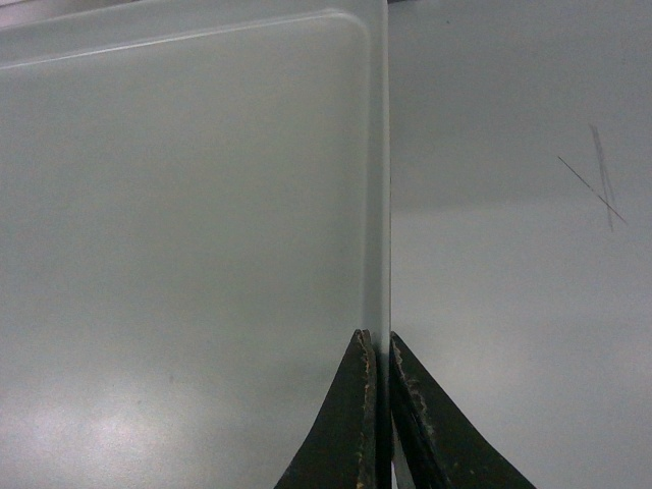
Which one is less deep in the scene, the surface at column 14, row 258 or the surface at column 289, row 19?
the surface at column 14, row 258
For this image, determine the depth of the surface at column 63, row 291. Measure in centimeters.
13.7 cm
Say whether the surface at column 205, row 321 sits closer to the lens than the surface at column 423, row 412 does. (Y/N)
N
